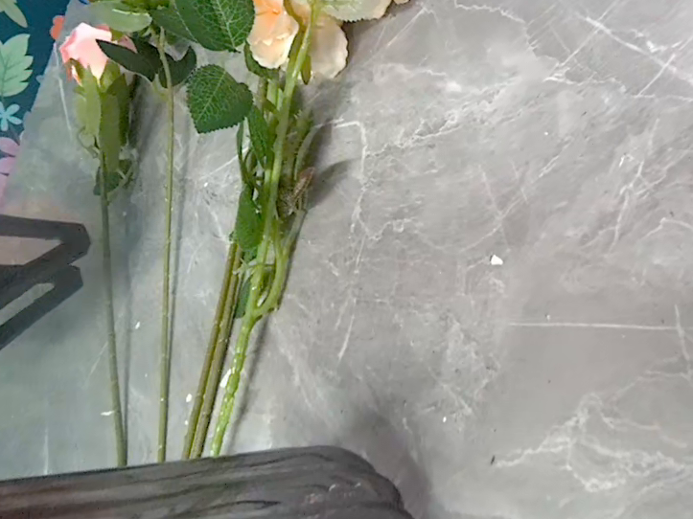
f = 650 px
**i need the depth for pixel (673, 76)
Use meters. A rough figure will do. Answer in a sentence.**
Relative to the camera, pixel (673, 76) sits at a depth of 0.21 m.

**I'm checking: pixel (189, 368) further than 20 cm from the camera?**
Yes.

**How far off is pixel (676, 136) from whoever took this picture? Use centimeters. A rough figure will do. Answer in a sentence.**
The distance from the camera to pixel (676, 136) is 20 cm.

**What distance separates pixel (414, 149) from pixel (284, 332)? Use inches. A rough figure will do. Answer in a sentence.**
Going straight from pixel (414, 149) to pixel (284, 332) covers 4 in.

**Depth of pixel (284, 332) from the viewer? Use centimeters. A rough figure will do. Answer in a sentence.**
The camera sees pixel (284, 332) at a depth of 35 cm.

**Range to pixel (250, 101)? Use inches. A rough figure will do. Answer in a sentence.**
Looking through the camera, pixel (250, 101) is about 13 in away.

